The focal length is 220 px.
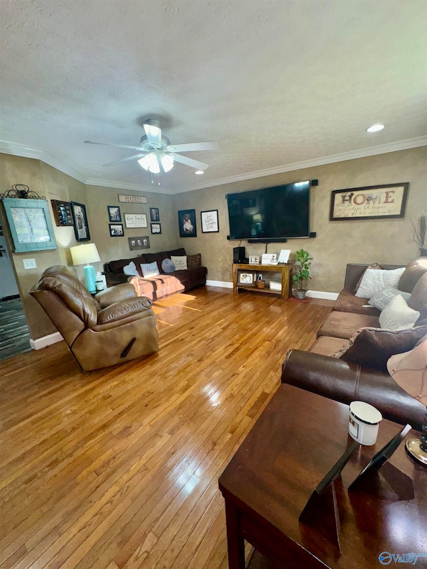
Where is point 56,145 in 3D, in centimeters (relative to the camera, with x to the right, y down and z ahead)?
(-187, -166, 263)

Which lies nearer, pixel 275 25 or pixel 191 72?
pixel 275 25

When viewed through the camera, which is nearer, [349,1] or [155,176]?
[349,1]

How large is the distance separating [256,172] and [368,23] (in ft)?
10.3

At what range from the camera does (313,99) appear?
1.97 metres

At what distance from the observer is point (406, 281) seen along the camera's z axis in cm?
245

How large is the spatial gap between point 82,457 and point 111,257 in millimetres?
3890

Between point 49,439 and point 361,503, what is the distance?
1921mm

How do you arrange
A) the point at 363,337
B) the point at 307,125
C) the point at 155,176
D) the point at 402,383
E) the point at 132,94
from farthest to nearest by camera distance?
the point at 155,176 > the point at 307,125 > the point at 132,94 > the point at 363,337 > the point at 402,383

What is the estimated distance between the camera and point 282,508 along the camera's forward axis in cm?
65

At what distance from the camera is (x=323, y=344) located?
1.83 metres

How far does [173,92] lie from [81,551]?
9.40 ft

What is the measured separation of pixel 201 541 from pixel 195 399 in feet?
2.89

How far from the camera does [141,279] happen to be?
14.9 feet

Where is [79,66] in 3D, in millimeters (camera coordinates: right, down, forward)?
(-871, -1421, 1437)

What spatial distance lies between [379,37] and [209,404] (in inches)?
109

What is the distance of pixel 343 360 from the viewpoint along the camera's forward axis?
1.21 m

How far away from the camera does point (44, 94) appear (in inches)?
66.7

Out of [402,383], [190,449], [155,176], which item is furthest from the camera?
[155,176]

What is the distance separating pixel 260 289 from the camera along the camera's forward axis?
4.64m

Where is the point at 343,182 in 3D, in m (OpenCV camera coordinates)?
(2.15, -1.69, 3.66)

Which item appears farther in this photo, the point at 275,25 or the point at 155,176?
the point at 155,176

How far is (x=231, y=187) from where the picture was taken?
4797mm
